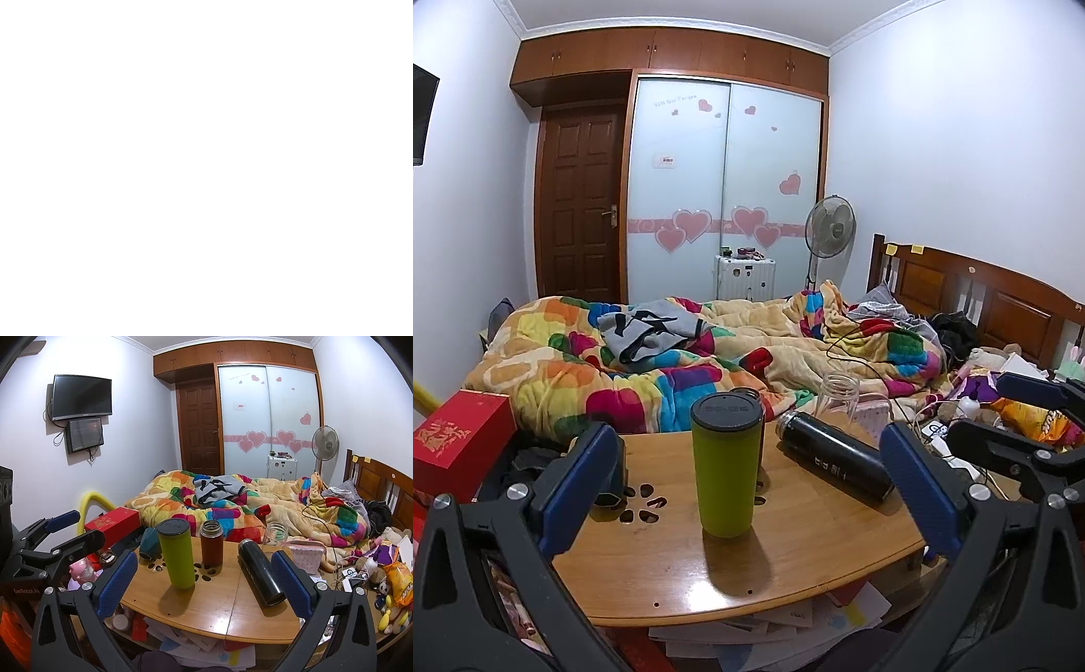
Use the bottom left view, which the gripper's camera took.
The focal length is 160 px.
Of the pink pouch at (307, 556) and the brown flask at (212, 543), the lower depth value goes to the brown flask.
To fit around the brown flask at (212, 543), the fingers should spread 5.7 centimeters.
